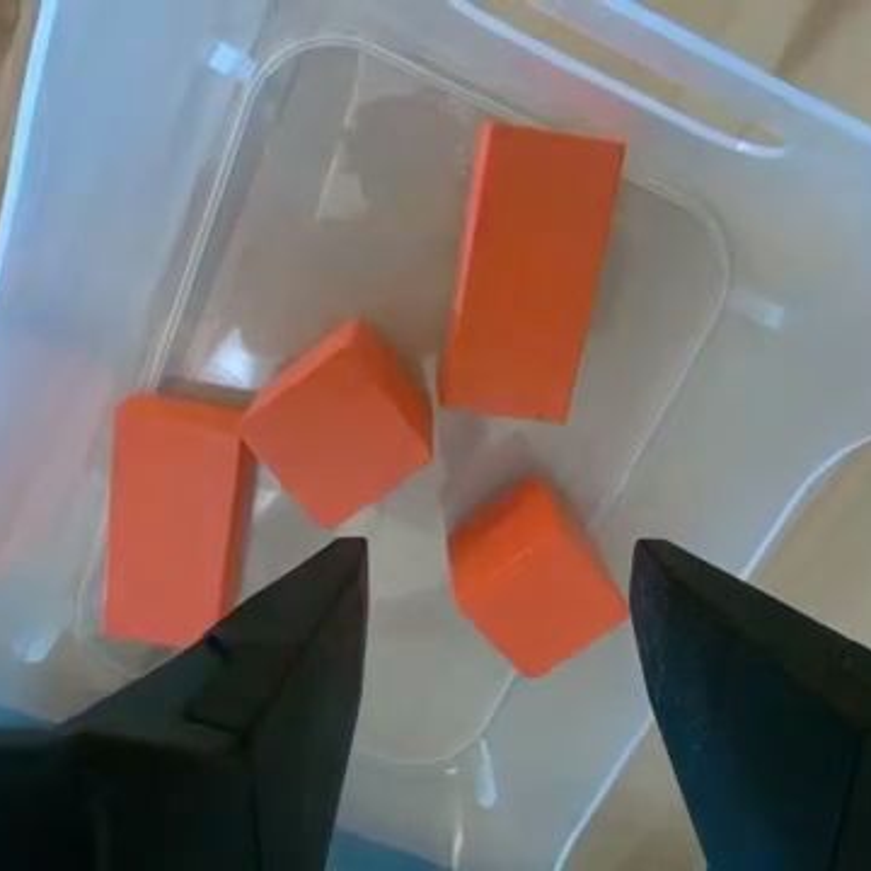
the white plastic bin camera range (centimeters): 17
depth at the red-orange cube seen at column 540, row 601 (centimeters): 18
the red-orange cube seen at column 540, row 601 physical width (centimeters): 3
